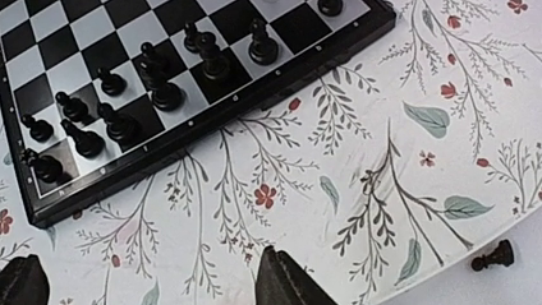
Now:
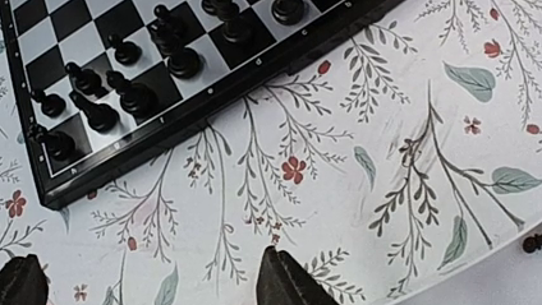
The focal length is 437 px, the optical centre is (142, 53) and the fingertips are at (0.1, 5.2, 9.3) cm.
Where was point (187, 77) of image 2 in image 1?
[169, 109]
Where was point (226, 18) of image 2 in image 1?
[208, 58]
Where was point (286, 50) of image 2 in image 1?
[261, 88]
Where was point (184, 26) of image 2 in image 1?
[167, 62]
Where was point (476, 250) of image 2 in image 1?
[429, 269]
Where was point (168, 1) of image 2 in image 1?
[152, 38]
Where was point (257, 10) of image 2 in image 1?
[235, 50]
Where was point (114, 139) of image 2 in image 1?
[100, 165]
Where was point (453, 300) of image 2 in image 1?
out of view
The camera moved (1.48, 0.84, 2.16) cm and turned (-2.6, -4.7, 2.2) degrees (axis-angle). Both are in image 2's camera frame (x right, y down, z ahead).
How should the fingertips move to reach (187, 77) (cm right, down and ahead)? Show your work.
Same point in image 1: (169, 109)
Lens distortion: small
Corrected for the turn = (169, 109) rotated by (2.6, 4.7, -2.2) degrees = (207, 88)
Parallax in x = 207 - 187 = 20 px
Pixels from centre = 207 - 142 = 65 px
Depth = (focal length * move right - pixels from centre * move ahead) / parallax = (437 * 1.48 - 65 * 2.16) / 20 = (646.76 - 140.4) / 20 = 506.36 / 20 = 25.3 cm
Right of the camera = (x - centre x) * depth / focal length = (187 - 142) * 25.3 / 437 = 2.6 cm
Down from the camera = (y - centre y) * depth / focal length = (77 - 53) * 25.3 / 437 = 1.4 cm
Offset = (right, down, depth) - fingertips = (2.6, 1.4, 25.3) - (0.1, 5.2, 9.3) = (2.5, -3.8, 16.0) cm
Would closing now pinch that exact spot? no
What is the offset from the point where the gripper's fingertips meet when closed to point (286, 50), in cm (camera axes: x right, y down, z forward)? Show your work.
Same point in image 1: (261, 88)
Lens distortion: too large to triangulate
Depth by eye ~ 23.5 cm
Right of the camera ~ 8.1 cm
Down from the camera ~ -0.2 cm
Offset = (right, down, depth) - fingertips = (8.1, -0.2, 23.5) - (0.1, 5.2, 9.3) = (8.0, -5.4, 14.2) cm
Would closing now pinch that exact spot? no
